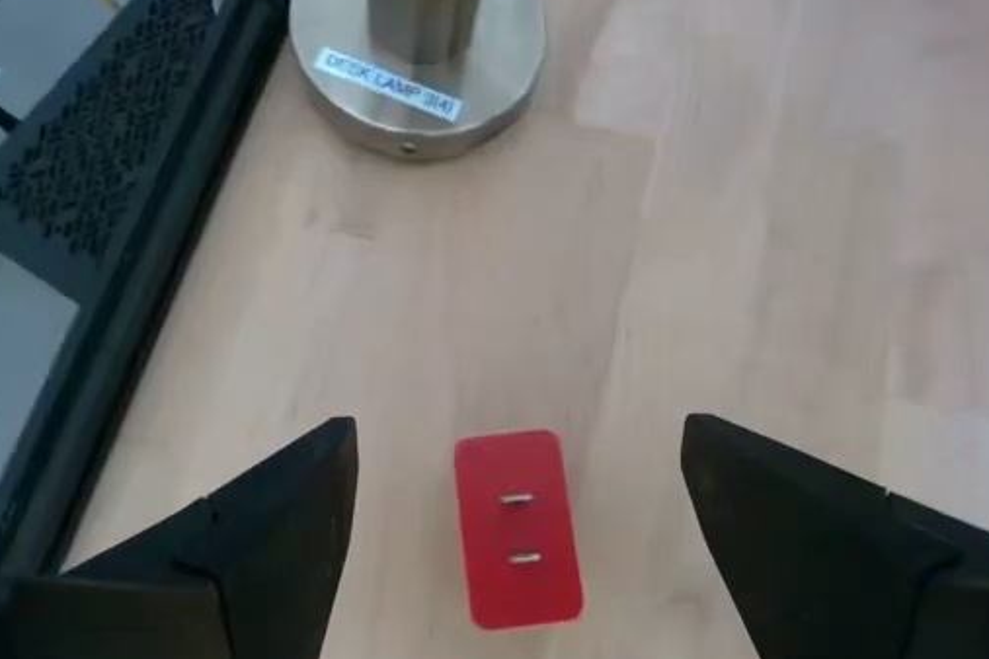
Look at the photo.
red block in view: True
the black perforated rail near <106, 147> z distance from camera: 0.56 m
